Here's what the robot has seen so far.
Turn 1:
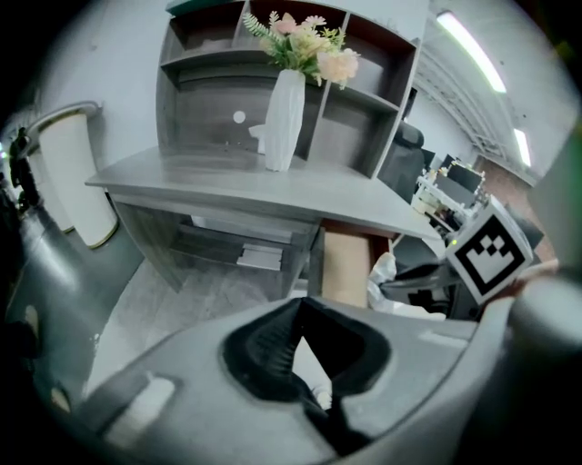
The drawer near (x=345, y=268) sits 0.313 metres from the camera.
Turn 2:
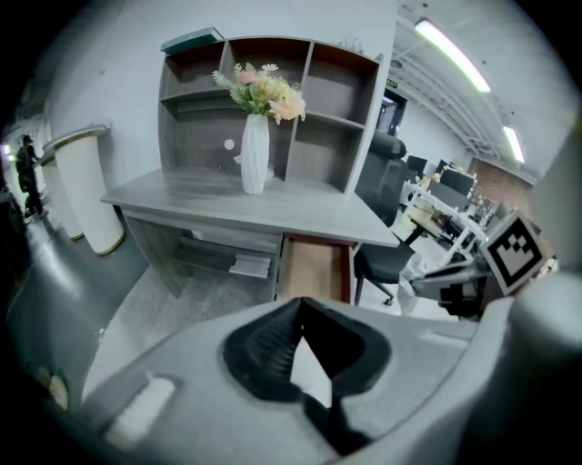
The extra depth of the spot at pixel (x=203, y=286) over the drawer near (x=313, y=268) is 0.399 metres.
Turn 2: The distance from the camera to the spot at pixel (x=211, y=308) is 0.687 metres.
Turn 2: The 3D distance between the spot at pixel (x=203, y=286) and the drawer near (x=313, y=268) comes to 0.818 metres.
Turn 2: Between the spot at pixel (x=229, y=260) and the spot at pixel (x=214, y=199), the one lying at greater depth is the spot at pixel (x=229, y=260).
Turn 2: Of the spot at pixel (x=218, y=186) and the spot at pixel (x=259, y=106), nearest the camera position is the spot at pixel (x=259, y=106).
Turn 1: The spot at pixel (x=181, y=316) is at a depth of 0.529 metres.
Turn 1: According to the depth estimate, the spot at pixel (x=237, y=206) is 0.239 metres from the camera.
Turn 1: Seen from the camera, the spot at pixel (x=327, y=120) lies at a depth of 0.439 metres.
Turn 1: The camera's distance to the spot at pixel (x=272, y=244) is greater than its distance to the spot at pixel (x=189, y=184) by 0.487 metres.
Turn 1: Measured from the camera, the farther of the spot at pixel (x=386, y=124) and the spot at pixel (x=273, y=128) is the spot at pixel (x=386, y=124).
